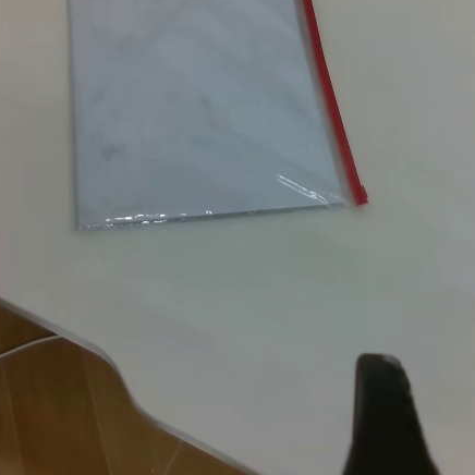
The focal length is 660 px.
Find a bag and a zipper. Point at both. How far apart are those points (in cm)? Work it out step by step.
Bag: pixel (192, 95), depth ≈ 59.6 cm
Zipper: pixel (327, 82), depth ≈ 61.9 cm
Offset across the image ≈ 12.5 cm
Depth offset = 61.9 − 59.6 = 2.3 cm
Total distance = √(offset across the image² + depth offset²) = √(12.5² + 2.3²) = 12.7 cm
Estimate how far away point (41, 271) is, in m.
0.498
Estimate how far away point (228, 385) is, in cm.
46.8
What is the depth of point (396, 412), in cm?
10.1
